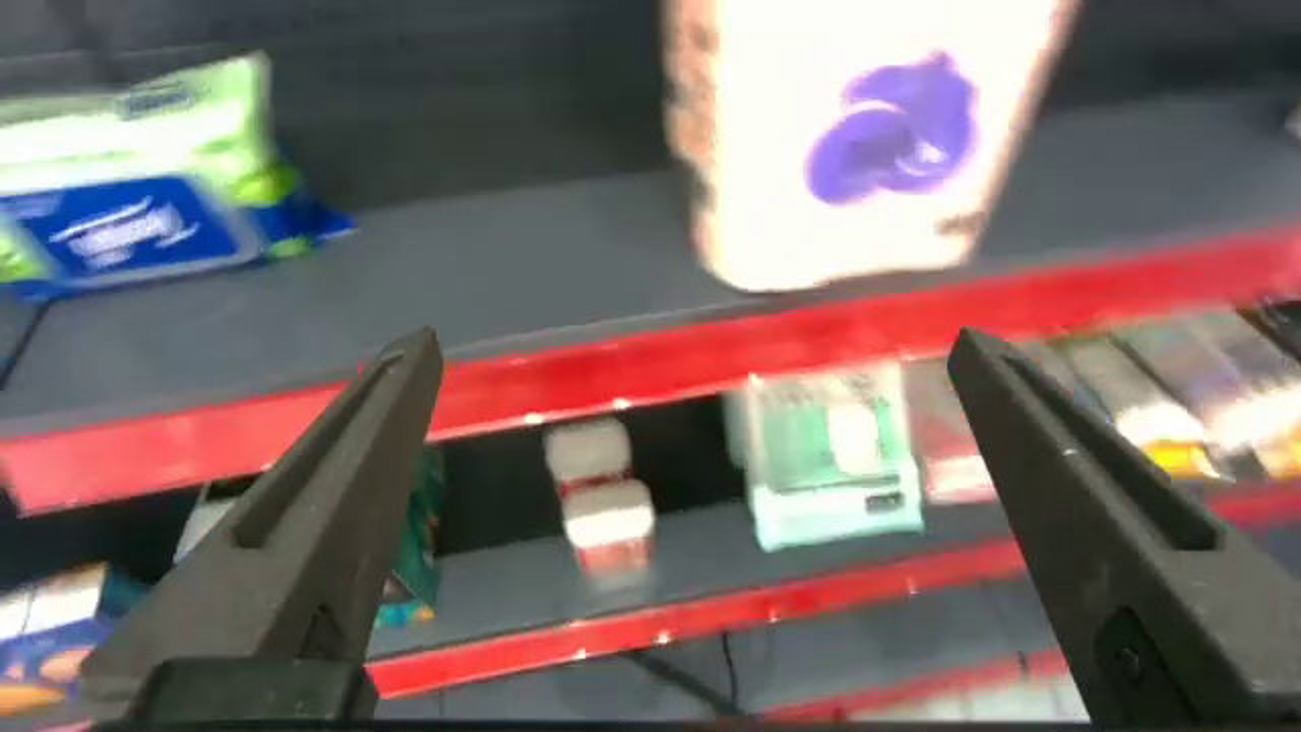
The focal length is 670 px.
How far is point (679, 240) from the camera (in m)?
0.388
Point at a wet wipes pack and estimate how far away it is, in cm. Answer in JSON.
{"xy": [141, 173], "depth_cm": 32.3}
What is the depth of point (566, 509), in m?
0.646
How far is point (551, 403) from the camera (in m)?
0.352
